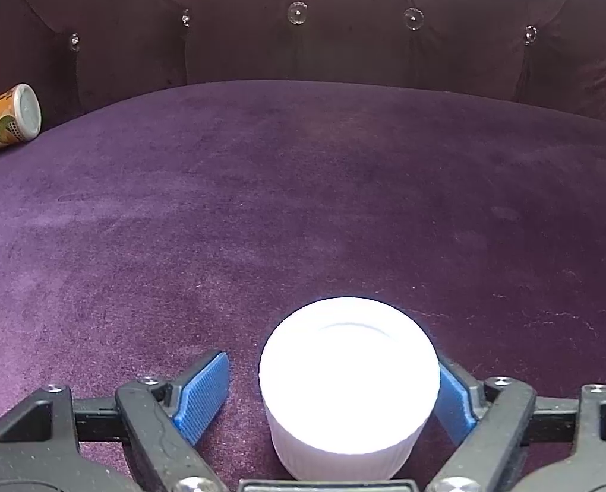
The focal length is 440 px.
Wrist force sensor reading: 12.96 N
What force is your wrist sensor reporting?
My wrist sensor is reporting 12.96 N.
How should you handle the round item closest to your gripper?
I should center my fingers around its sides and close them gently so it doesn't slip or get squashed.
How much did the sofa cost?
I can't tell its price from the photo.
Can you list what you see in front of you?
I see a purple sofa with a buttoned backrest, a white round object near my gripper, and an orange container with a pale lid lying on its side.
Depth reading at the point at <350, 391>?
around 0.100 metres
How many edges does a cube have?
A cube has 12 edges.
